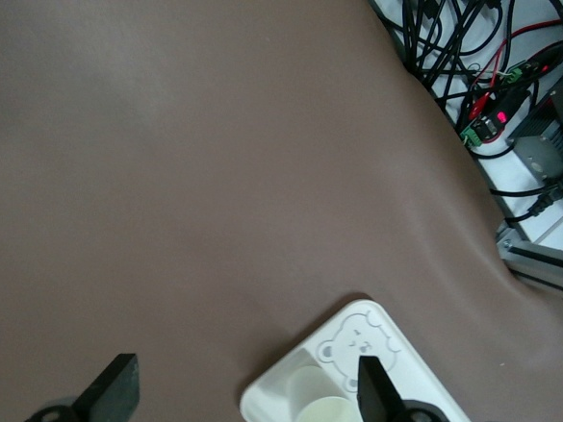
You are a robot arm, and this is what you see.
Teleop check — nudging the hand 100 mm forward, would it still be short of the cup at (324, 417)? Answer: yes
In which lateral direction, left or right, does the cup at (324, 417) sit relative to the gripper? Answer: I'd say right.
